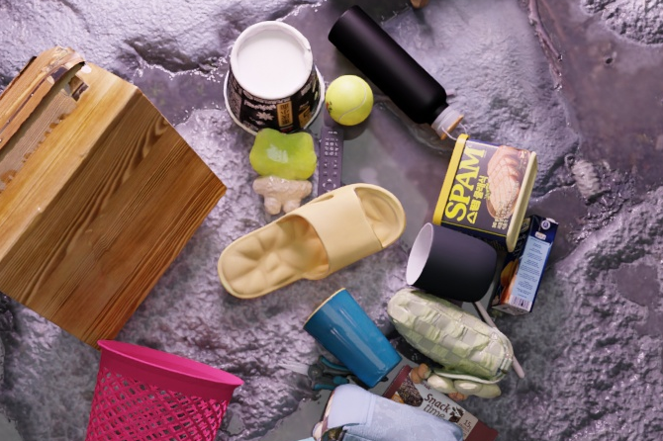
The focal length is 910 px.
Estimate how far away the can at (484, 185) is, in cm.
121.2
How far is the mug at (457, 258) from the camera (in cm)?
119.2
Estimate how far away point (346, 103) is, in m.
1.198
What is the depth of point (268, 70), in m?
1.146
